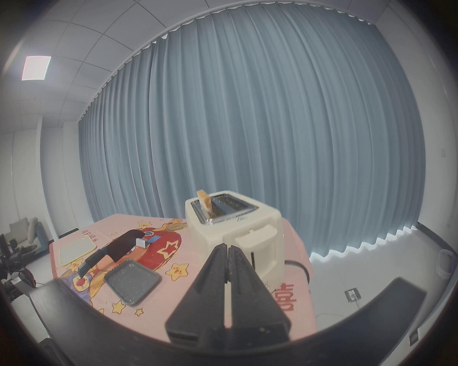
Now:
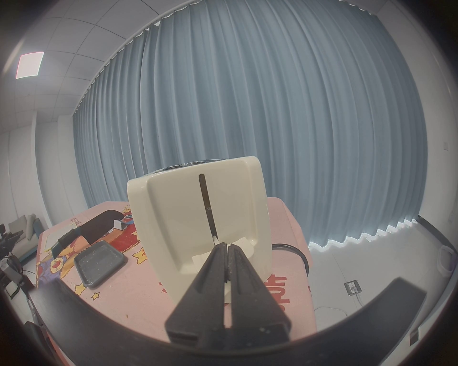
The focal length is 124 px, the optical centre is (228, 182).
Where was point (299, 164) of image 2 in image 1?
[301, 181]
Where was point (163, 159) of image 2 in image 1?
[172, 175]
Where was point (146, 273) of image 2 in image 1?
[183, 288]
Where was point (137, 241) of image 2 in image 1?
[165, 259]
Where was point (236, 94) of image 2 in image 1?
[242, 114]
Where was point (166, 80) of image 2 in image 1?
[175, 98]
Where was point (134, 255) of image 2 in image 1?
[167, 273]
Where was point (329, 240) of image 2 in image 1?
[330, 250]
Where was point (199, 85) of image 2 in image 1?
[208, 105]
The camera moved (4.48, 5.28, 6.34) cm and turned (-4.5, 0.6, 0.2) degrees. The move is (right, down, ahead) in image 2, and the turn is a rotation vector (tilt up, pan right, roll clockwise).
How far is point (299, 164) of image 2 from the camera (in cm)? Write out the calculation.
Match in image 1: (301, 181)
Lens distortion: too large to triangulate
Estimated depth: about 81.9 cm
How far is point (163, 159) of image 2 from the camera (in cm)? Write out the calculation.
Match in image 1: (172, 175)
Lens distortion: too large to triangulate
Estimated depth: about 104.4 cm
